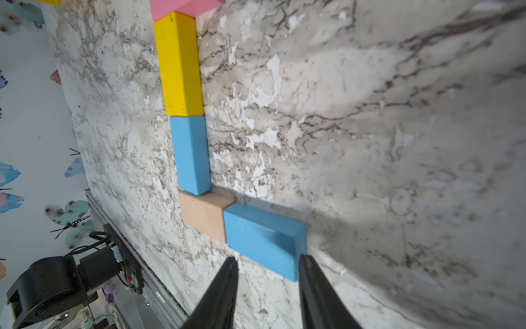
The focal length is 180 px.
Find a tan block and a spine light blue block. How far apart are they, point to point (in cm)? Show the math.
Tan block: at (201, 208), depth ≈ 14.7 cm
Spine light blue block: at (265, 237), depth ≈ 10.9 cm
Difference in the image plane ≈ 5.1 cm
Depth difference = 14.7 - 10.9 = 3.8 cm
Total distance = √(difference in the image plane² + depth difference²) = √(5.1² + 3.8²) = 6.4 cm
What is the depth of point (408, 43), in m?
0.066
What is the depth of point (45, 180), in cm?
52.0
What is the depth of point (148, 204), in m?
0.266
